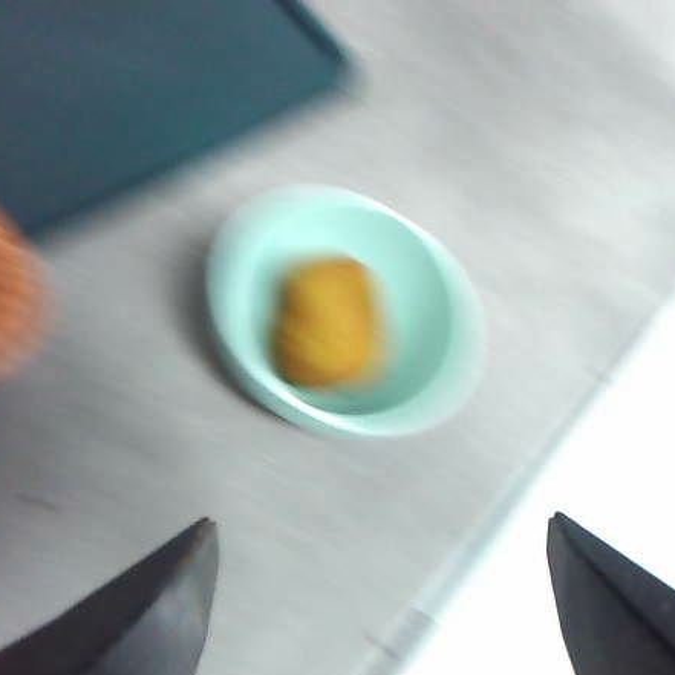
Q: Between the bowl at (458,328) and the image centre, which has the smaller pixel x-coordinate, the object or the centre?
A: the centre
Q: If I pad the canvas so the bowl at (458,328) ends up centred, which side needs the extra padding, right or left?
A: right
